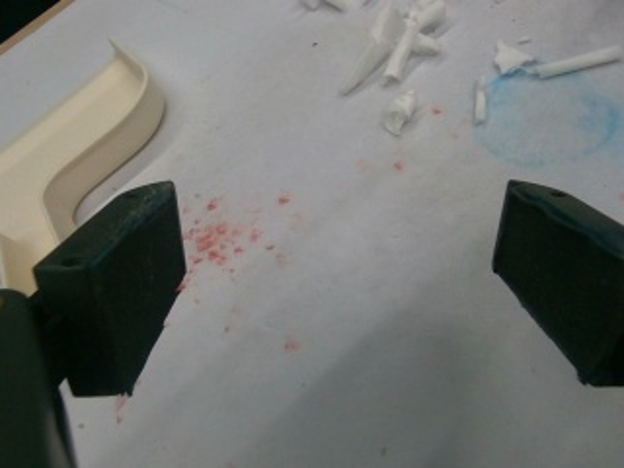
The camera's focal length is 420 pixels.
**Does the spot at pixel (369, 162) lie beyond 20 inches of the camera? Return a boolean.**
false

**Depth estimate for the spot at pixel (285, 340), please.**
5.3 inches

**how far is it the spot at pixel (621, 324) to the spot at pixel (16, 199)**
10.5 inches

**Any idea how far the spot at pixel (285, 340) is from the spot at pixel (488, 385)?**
2.4 inches

